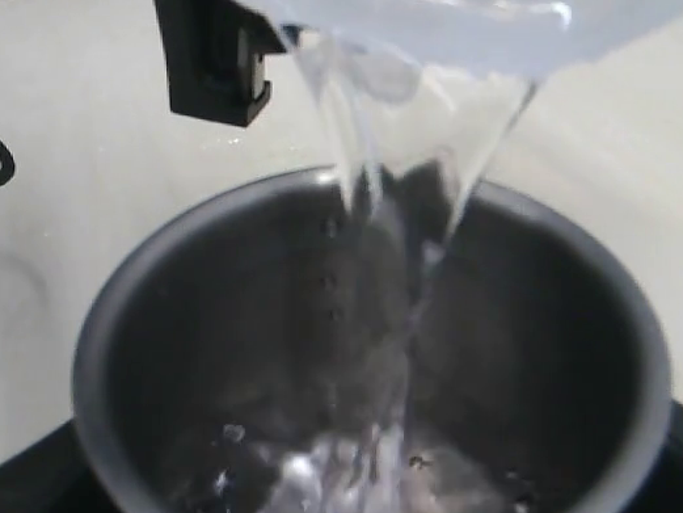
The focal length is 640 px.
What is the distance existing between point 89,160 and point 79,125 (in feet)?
0.129

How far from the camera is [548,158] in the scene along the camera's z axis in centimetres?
31.4

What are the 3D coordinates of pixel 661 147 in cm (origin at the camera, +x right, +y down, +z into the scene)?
(15.6, -5.3, 31.9)

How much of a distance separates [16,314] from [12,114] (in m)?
0.169

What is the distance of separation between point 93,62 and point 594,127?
0.306 metres

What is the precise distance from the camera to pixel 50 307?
0.249m

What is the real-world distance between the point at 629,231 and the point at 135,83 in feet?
0.946

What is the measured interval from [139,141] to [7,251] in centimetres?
9.4

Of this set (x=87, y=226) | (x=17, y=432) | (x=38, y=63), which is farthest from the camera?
(x=38, y=63)

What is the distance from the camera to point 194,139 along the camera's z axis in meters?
0.338

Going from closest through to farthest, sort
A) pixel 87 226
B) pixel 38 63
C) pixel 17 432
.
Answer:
pixel 17 432 < pixel 87 226 < pixel 38 63

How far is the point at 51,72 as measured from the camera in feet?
1.331

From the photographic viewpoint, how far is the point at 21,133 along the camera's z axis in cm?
34.9

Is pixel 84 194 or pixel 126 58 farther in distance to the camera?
pixel 126 58

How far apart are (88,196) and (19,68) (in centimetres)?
16.8

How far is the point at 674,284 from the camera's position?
0.802 ft

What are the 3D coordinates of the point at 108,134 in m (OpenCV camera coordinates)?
(-0.124, -0.065, 0.345)

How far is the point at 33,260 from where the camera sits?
0.884 feet

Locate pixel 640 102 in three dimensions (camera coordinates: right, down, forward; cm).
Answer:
(16.3, -8.4, 35.4)

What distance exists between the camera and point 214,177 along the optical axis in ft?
1.022

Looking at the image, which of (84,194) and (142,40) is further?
(142,40)

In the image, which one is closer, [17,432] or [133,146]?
[17,432]

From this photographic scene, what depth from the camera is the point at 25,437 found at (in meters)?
0.206
